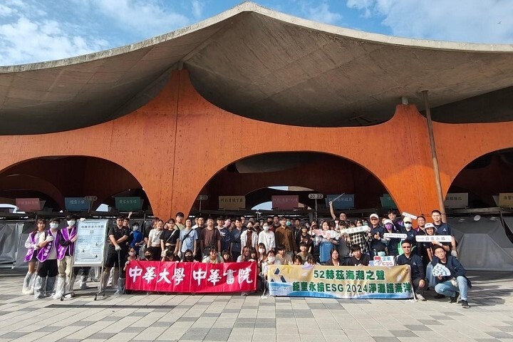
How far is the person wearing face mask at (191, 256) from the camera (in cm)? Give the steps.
Edge pixels: (181, 261), (198, 261)
True span ≈ 36.2 cm
Span in pixels = 198 − 181 = 17 px
Focal length ≈ 320 px
Distance = focal length × true span / span in pixels = 320 × 36.2 / 17 = 681.4 cm
